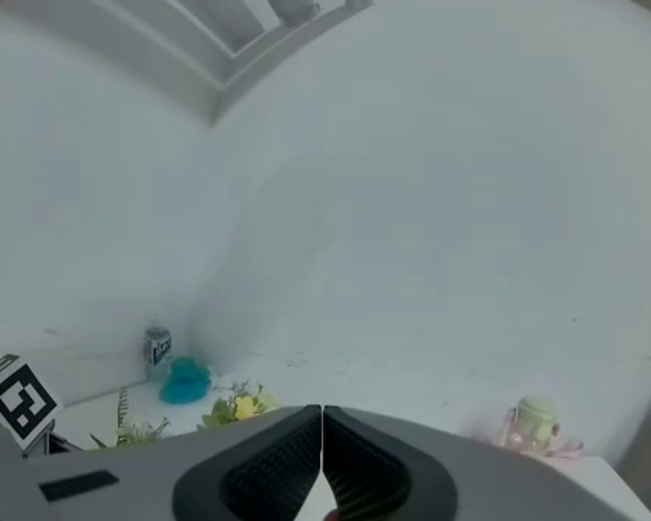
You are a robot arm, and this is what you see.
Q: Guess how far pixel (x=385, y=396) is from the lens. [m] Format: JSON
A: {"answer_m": 0.432}
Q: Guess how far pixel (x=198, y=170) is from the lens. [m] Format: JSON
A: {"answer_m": 0.689}
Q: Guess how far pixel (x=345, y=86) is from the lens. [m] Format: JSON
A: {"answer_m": 0.549}
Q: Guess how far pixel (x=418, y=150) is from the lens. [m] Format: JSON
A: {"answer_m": 0.468}
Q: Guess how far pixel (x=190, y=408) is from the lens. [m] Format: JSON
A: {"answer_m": 0.436}
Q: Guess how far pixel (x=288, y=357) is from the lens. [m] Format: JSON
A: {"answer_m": 0.520}
